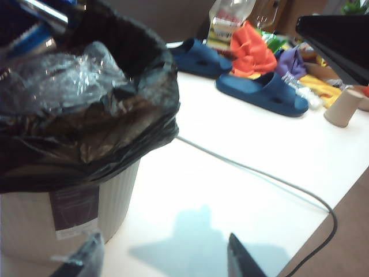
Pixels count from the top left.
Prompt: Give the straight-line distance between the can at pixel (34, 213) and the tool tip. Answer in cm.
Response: It's 20.0 cm.

